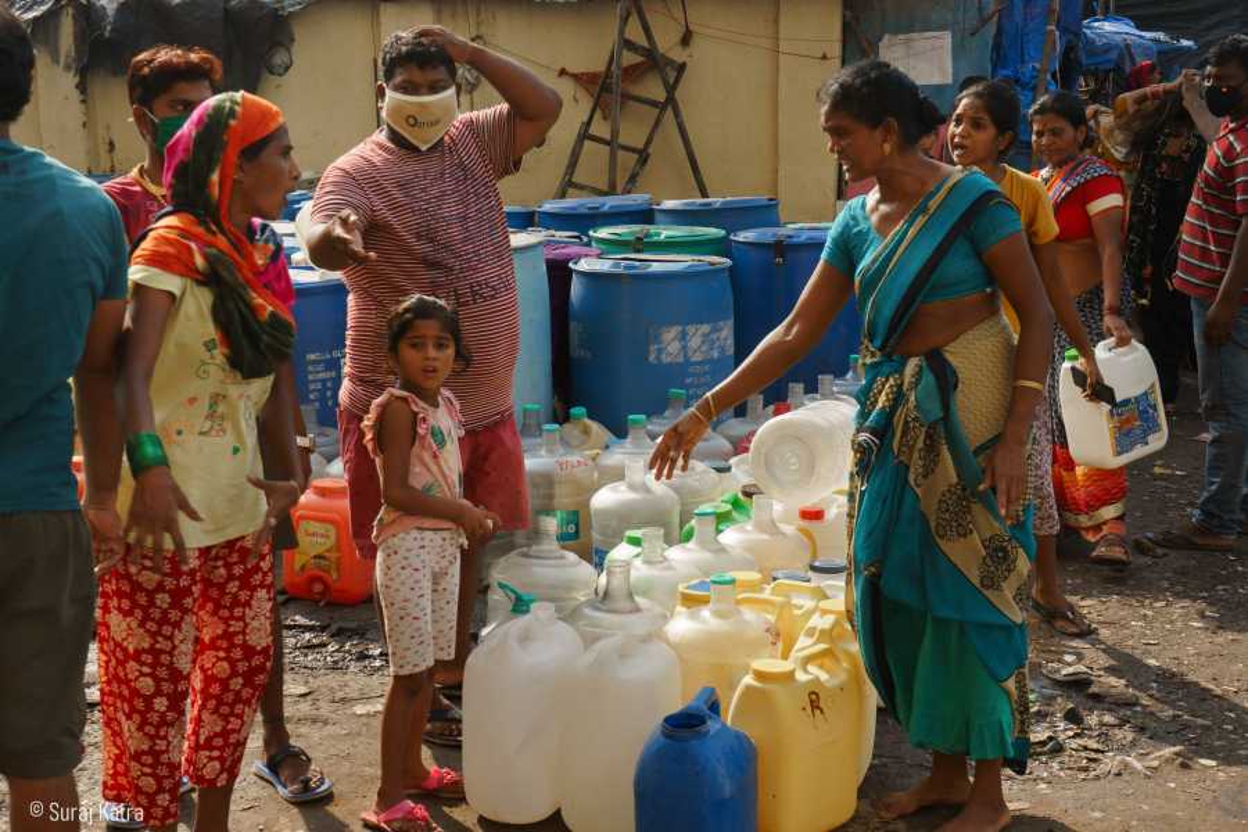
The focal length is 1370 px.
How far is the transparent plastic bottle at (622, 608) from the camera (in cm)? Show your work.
Endpoints: (609, 560), (660, 634)
Real size ≈ 23.5 cm
Apparent size = sqrt((660 - 609)^2 + (634 - 560)^2) = 90 px
Distance = focal length * real size / apparent size = 1370 * 23.5 / 90 = 357.7 cm
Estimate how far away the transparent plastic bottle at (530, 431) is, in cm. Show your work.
Endpoints: (532, 403), (530, 453)
Real size ≈ 20.1 cm
Apparent size = sqrt((532 - 530)^2 + (453 - 403)^2) = 50 px
Distance = focal length * real size / apparent size = 1370 * 20.1 / 50 = 550.7 cm
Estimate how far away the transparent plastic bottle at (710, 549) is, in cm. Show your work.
Endpoints: (701, 506), (751, 570)
Real size ≈ 24.1 cm
Apparent size = sqrt((751 - 701)^2 + (570 - 506)^2) = 81 px
Distance = focal length * real size / apparent size = 1370 * 24.1 / 81 = 407.6 cm
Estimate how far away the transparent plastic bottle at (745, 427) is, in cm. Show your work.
Endpoints: (719, 433), (763, 395)
Real size ≈ 25.3 cm
Apparent size = sqrt((763 - 719)^2 + (433 - 395)^2) = 58 px
Distance = focal length * real size / apparent size = 1370 * 25.3 / 58 = 597.6 cm
